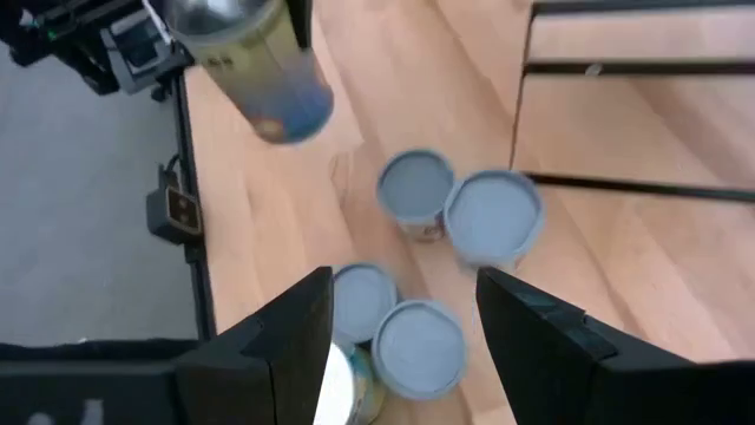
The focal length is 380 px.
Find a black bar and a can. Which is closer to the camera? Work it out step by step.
Black bar: at (649, 188), depth ≈ 31.5 cm
Can: at (237, 34), depth ≈ 19.4 cm
Comparison: 19.4 < 31.5
Answer: can
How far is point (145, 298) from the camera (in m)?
1.345
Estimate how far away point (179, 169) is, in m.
0.450
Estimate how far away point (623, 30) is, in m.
0.198
